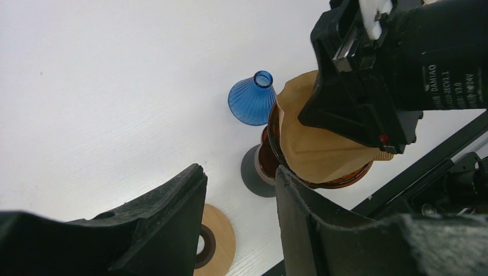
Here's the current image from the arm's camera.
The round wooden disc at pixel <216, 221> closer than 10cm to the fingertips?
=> No.
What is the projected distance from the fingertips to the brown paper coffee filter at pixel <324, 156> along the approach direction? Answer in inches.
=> 1.6
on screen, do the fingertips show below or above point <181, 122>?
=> Below.
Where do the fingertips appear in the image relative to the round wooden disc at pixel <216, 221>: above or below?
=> Above.
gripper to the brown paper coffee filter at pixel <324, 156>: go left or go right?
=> right
